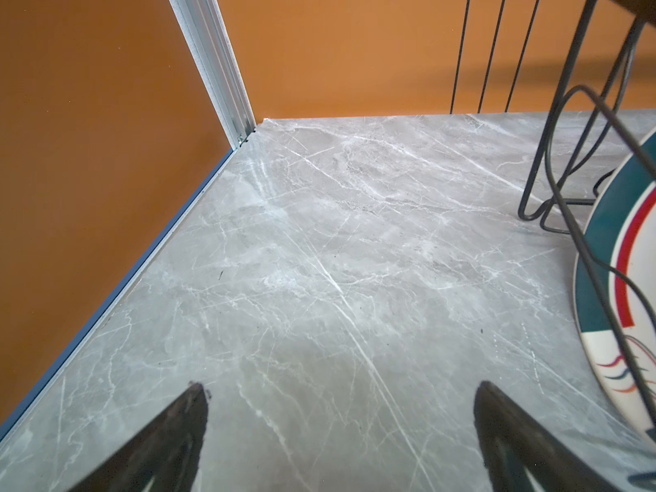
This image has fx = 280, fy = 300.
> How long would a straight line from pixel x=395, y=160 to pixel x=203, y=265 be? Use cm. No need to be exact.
23 cm.
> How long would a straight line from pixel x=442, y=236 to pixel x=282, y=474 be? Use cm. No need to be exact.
19 cm.
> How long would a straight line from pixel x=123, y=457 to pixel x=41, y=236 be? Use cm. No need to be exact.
27 cm.
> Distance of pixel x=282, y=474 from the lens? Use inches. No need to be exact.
6 in.
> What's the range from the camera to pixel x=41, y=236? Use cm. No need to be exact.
24 cm.
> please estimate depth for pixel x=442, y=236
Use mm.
234 mm.
